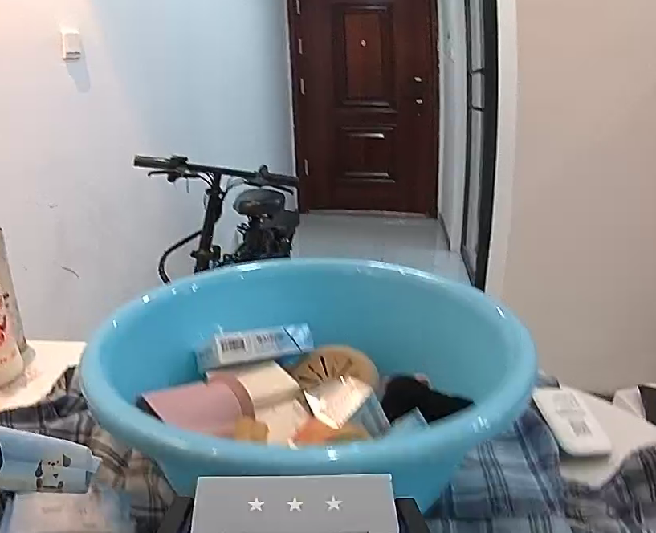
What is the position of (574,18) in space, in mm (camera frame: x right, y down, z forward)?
(731, -786, 1219)

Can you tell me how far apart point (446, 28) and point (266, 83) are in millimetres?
1423

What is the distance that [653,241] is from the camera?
138.3cm

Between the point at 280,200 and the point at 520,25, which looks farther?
the point at 280,200

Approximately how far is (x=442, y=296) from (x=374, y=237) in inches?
127.92

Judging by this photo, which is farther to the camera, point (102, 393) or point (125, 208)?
point (125, 208)

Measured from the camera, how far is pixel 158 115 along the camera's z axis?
1.80 m

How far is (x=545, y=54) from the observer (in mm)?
1279

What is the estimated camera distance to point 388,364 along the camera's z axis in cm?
42.9

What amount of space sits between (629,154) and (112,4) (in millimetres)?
1709

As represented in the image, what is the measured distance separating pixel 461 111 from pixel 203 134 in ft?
5.67

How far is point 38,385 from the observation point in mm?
482

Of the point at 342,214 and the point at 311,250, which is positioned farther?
the point at 342,214

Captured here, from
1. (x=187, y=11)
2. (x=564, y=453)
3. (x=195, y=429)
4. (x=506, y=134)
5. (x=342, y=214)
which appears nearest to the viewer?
(x=195, y=429)

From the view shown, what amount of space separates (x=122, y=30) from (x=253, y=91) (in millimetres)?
1509

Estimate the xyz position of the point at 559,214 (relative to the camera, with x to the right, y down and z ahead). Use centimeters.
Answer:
(71.8, -19.2, 142.8)

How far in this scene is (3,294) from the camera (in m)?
0.53

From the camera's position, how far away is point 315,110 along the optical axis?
3966 millimetres

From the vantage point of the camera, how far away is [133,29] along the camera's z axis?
1560mm

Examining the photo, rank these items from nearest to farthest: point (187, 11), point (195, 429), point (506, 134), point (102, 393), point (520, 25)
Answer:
point (102, 393) → point (195, 429) → point (520, 25) → point (506, 134) → point (187, 11)

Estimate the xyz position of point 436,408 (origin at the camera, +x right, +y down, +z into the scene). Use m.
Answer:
(0.076, 0.096, 0.326)

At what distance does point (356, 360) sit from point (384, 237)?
10.709 ft

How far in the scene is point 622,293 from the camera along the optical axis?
1.46 meters
